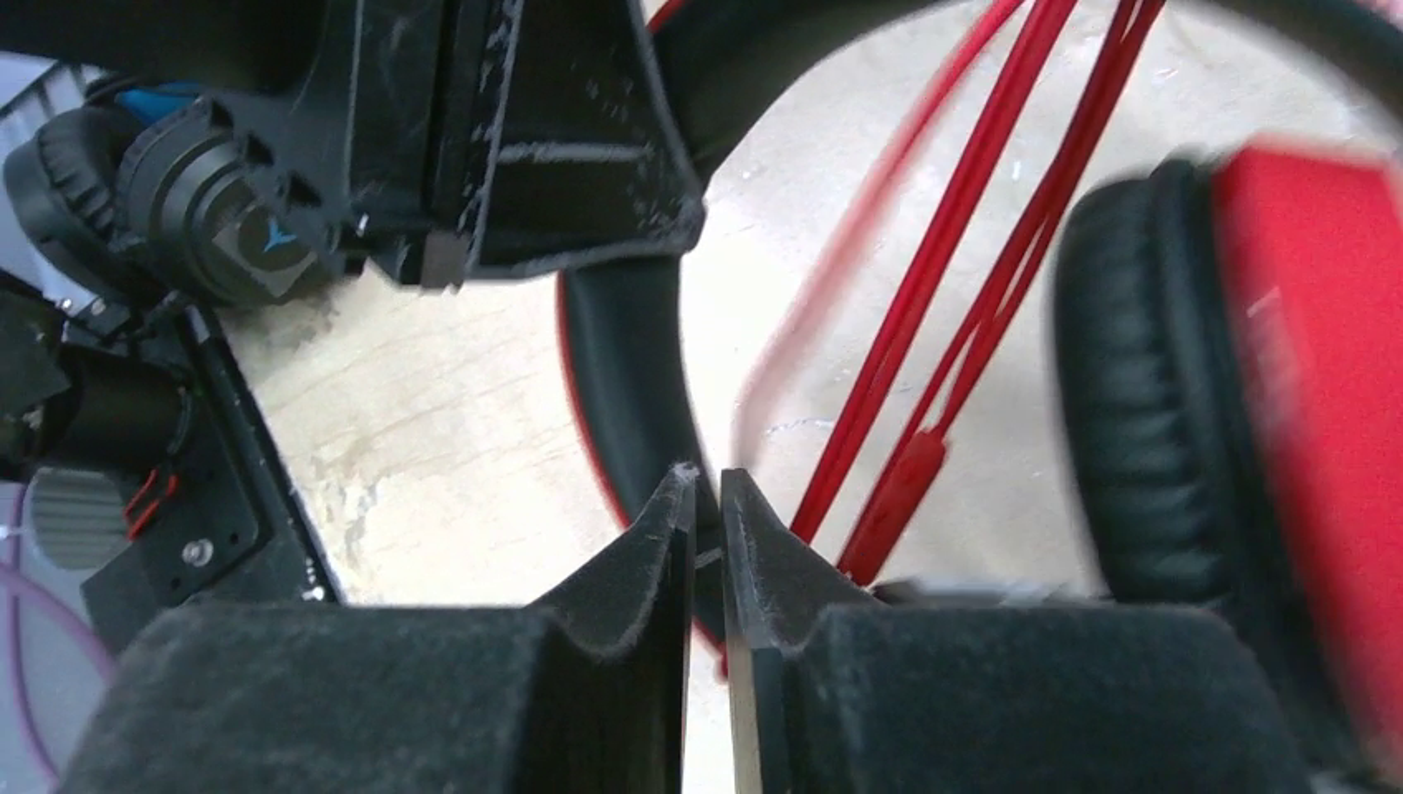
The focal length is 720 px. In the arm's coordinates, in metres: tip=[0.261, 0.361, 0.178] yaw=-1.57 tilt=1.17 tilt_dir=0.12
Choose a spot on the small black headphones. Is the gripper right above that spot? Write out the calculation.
Small black headphones: at (138, 214)
Going straight down, the gripper lands at: (814, 541)
Gap right in the image ≈ -0.281 m
Gap up in the image ≈ 0.139 m
Image right, in the arm's axes = (cos(yaw), sin(yaw)) = (cos(-1.57), sin(-1.57)) = (0.001, -1.000)
Image up, in the arm's axes = (-sin(yaw), cos(yaw)) = (1.000, 0.001)
Move = gap right · image right + gap up · image up = -0.281 · (0.001, -1.000) + 0.139 · (1.000, 0.001) = (0.139, 0.281) m
New position = tip + move = (0.261, 0.361) + (0.139, 0.281) = (0.400, 0.642) m
Length of the move = √(0.139² + 0.281²) = 0.313 m
Lined up (within 0.02 m)? 0.313 ≥ 0.02, so no
